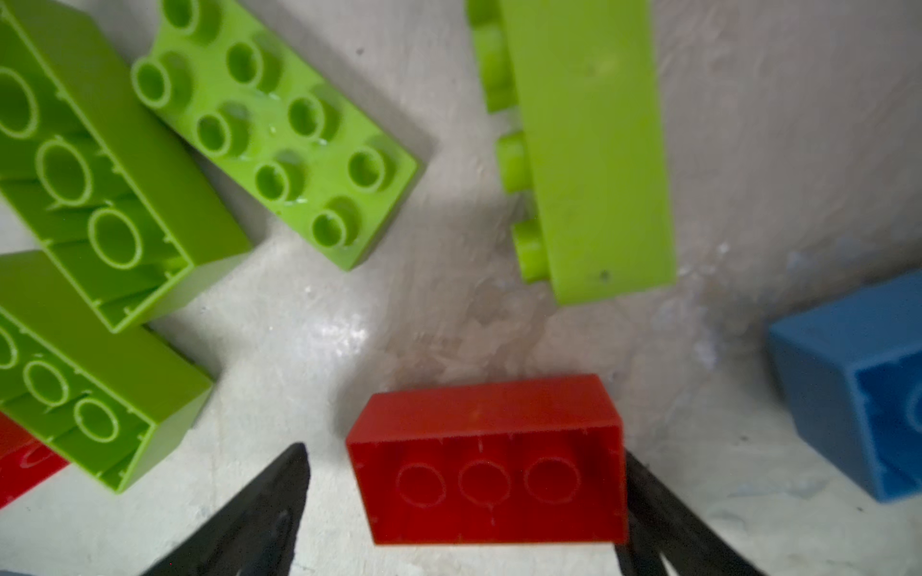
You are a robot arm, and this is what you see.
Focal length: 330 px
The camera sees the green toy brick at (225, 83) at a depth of 3.0 inches.
